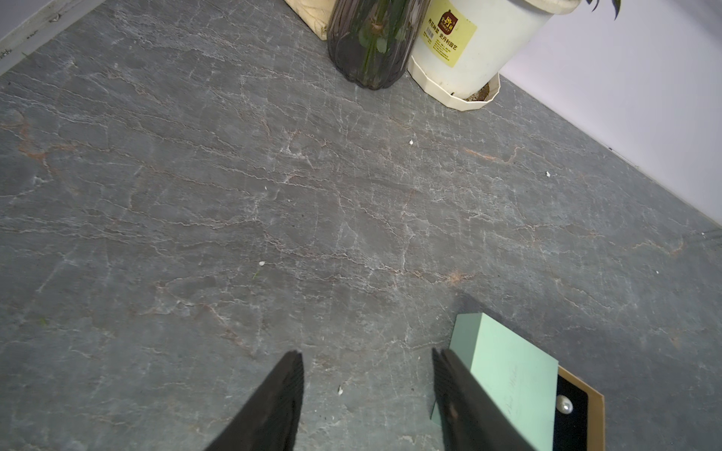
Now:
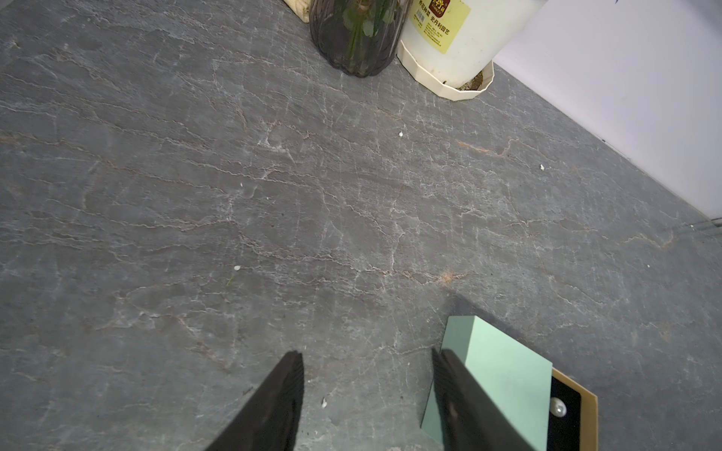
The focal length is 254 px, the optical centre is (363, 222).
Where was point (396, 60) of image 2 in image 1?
[407, 73]
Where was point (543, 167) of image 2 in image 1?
[549, 174]
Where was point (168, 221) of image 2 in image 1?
[201, 220]
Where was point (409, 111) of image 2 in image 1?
[419, 121]
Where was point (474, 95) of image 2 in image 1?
[481, 105]
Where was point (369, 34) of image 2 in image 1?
[382, 50]
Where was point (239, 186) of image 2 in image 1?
[264, 189]
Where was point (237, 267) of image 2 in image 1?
[262, 263]
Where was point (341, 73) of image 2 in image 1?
[355, 86]
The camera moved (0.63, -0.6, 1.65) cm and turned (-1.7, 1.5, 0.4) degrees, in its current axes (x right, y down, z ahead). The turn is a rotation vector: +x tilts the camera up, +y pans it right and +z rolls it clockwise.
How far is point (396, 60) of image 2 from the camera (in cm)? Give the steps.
Same point in image 1: (407, 73)
Lens distortion: small, but non-square pixels can throw off triangulation
Depth by eye ≈ 32.8 cm
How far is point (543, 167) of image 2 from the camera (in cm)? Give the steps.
Same point in image 1: (549, 174)
Lens distortion: small
Corrected for the turn = (549, 174) rotated by (1.7, -1.5, -0.4) degrees = (540, 166)
Parallax in x = 540 - 543 = -3 px, too small to triangulate
Depth by eye ≈ 37.6 cm
